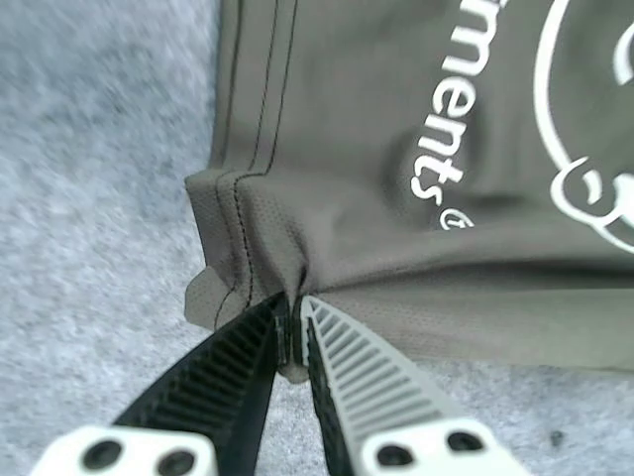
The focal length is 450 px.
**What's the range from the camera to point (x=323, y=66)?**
Around 15.1 cm.

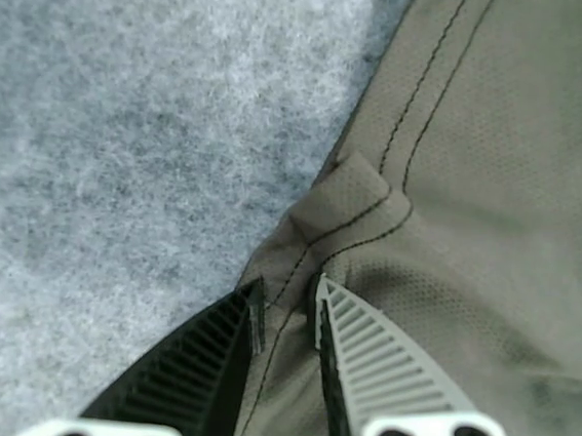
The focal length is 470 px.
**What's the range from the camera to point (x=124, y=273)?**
Around 11.9 cm.

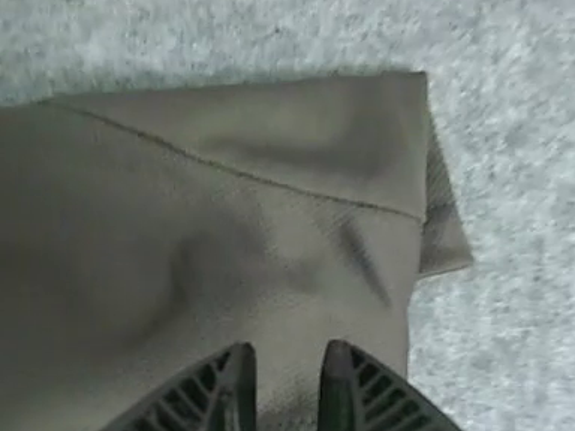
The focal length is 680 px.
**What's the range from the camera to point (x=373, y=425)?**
Around 10.2 cm.

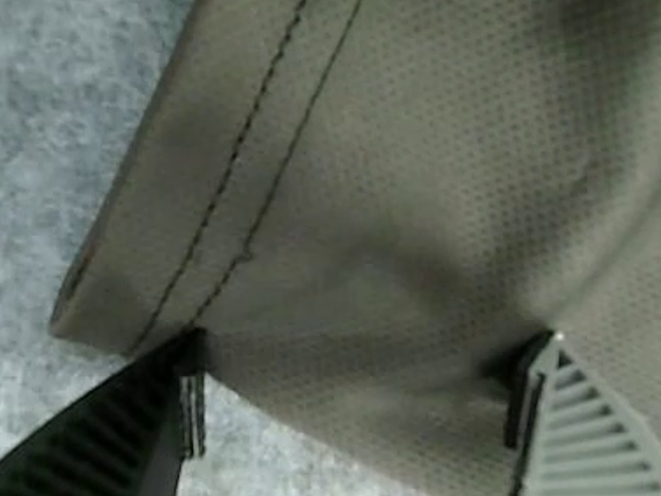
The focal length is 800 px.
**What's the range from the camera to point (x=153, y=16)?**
Around 11.2 cm.

